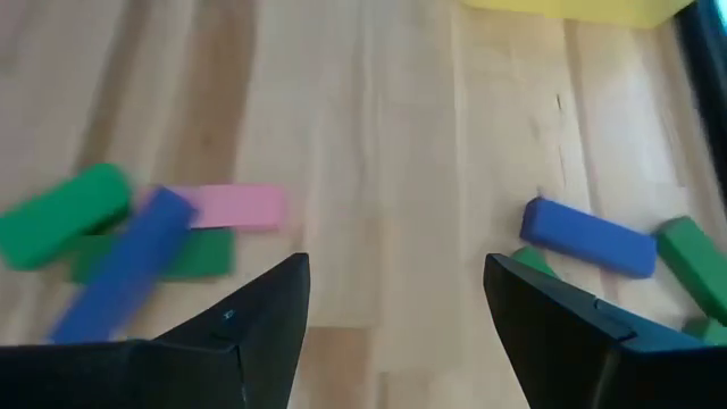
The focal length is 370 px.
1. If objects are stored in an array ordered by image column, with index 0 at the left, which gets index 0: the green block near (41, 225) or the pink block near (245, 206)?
The green block
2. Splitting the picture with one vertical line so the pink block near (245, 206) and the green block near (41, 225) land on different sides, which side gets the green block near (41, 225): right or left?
Left
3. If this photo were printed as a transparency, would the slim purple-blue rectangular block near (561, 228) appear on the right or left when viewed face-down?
Left
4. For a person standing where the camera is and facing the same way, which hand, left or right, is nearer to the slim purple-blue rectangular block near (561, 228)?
Right
